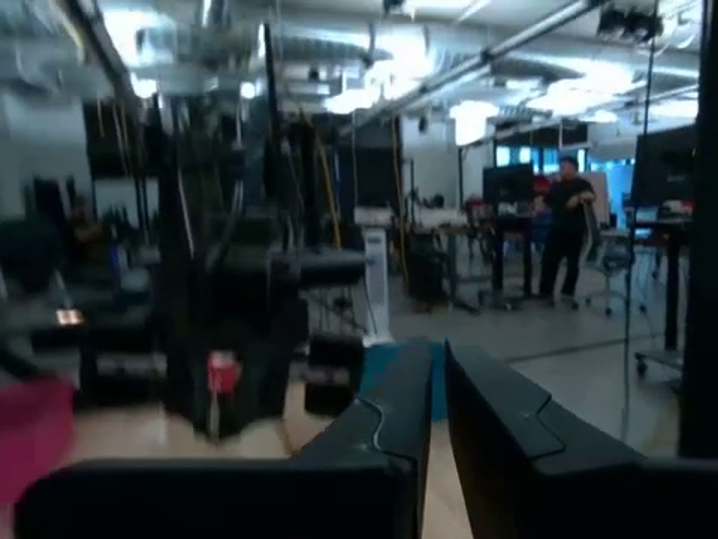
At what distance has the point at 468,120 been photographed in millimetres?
5521

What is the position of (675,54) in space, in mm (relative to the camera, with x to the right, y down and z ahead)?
(3320, -2254, 4852)

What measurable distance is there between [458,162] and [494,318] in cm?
198.9

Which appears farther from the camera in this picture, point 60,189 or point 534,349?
point 60,189

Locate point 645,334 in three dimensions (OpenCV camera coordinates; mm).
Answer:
(2232, 506, 3615)

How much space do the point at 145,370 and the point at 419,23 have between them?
5197 mm

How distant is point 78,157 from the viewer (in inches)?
191.25

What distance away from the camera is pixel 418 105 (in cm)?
550.8

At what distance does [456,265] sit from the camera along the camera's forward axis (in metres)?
5.552

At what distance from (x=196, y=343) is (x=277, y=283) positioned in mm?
71

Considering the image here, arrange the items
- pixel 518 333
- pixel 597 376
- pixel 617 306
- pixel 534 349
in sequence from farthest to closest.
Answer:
pixel 617 306 → pixel 518 333 → pixel 534 349 → pixel 597 376

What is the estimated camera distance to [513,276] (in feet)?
17.560

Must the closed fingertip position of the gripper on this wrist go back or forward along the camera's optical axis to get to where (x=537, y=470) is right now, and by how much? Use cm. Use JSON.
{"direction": "back", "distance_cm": 5.5}

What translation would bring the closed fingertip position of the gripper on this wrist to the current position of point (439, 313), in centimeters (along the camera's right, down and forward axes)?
(78.8, 42.1, 468.6)

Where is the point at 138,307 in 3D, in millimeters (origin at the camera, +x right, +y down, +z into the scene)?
(-484, 84, 1096)

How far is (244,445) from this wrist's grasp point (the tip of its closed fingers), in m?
0.519

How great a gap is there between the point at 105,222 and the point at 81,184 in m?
0.425

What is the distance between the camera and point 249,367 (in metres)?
0.322

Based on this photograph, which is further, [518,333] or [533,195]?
[533,195]

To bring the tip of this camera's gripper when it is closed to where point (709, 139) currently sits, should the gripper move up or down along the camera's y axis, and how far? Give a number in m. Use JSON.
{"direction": "up", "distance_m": 0.354}

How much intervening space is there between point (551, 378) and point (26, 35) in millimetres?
5146

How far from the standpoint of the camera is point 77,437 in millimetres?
613

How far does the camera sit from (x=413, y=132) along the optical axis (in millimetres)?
5516

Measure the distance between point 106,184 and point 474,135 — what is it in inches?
154.36

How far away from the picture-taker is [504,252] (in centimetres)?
532.5

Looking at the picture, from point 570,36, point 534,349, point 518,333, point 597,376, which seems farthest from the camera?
point 570,36

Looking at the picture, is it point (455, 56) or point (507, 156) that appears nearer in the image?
point (455, 56)
